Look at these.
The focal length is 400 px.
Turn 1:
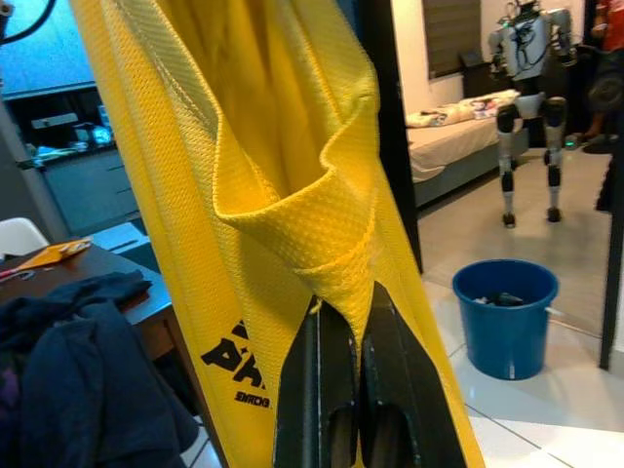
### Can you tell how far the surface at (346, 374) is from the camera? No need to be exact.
68 mm

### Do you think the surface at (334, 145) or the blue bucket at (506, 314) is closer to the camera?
The surface at (334, 145)

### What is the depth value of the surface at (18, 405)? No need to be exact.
453 mm

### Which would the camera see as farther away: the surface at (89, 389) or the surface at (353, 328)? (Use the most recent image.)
The surface at (89, 389)

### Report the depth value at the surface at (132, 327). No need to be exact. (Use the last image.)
540 mm

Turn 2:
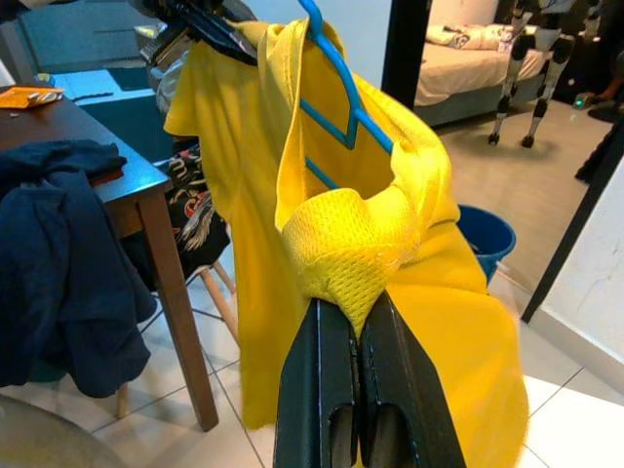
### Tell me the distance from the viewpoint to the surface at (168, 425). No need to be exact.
976 mm

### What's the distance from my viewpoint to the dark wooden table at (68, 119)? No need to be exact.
818 mm

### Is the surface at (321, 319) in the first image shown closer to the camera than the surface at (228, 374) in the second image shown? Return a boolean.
True

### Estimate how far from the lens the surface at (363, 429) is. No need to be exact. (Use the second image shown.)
69 mm

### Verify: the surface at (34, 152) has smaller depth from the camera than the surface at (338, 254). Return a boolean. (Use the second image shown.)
False

